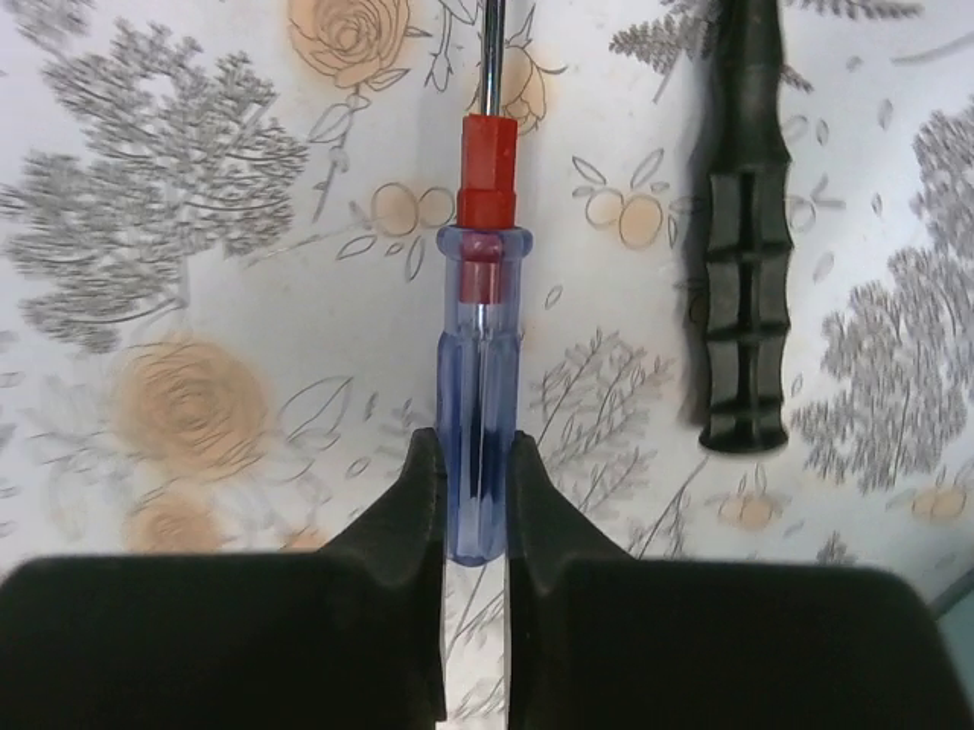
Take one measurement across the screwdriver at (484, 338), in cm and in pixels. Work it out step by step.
Real size ~ 10.3 cm
Edge pixels: (484, 114), (484, 563)
Size in pixels = 563 - 114 = 449 px
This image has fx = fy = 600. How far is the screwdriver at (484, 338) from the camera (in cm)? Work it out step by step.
Depth = focal length * real size / size in pixels = 600 * 10.3 / 449 = 13.8 cm
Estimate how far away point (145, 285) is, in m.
0.149
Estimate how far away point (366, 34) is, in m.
0.133
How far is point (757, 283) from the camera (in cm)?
14.3
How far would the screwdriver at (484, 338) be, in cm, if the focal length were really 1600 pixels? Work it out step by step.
Depth = focal length * real size / size in pixels = 1600 * 10.3 / 449 = 36.7 cm
